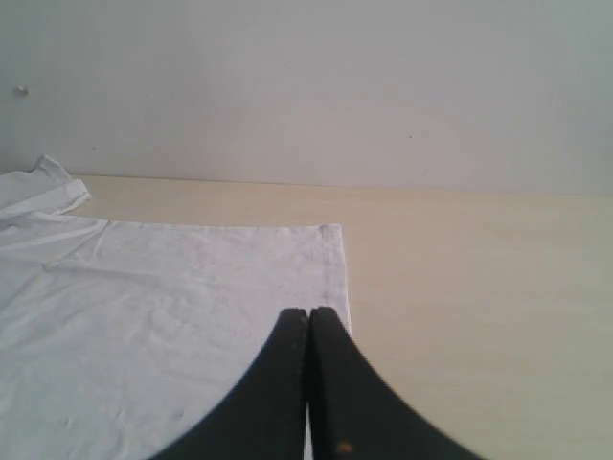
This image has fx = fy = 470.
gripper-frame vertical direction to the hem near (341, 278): down
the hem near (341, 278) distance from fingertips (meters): 0.373
